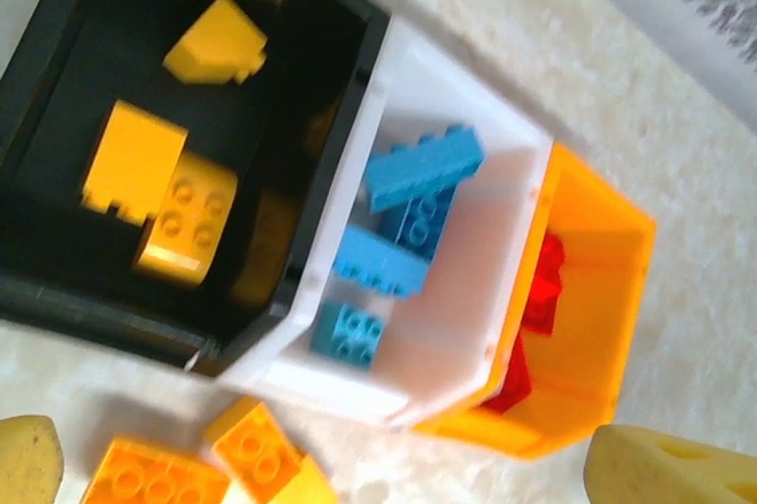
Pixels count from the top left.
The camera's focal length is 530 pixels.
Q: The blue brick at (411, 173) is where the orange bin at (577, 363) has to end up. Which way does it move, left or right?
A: left
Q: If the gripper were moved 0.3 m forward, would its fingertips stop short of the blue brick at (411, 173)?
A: no
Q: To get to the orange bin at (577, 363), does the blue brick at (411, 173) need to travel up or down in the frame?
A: down
